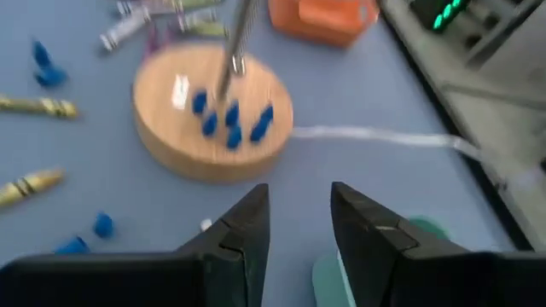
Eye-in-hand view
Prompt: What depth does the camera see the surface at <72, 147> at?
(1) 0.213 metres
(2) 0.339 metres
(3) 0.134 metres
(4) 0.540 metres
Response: (1)

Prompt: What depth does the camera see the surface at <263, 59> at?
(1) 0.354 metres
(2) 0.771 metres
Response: (1)

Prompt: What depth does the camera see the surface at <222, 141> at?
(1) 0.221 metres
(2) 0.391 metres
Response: (1)

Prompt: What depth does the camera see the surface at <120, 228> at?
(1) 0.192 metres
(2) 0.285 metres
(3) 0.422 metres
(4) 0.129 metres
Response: (1)

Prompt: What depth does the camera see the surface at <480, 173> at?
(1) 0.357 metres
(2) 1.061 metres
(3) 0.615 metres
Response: (1)

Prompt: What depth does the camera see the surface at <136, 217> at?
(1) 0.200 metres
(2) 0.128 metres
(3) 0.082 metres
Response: (1)

